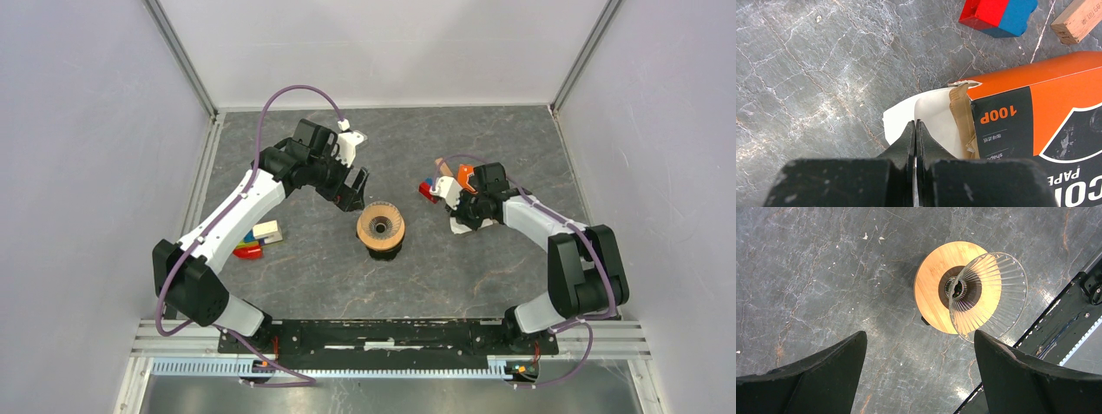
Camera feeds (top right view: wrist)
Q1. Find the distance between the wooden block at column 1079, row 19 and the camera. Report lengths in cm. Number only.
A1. 15.4

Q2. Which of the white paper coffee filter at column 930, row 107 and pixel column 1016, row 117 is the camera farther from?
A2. white paper coffee filter at column 930, row 107

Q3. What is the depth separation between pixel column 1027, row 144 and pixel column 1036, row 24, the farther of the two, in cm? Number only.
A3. 3.1

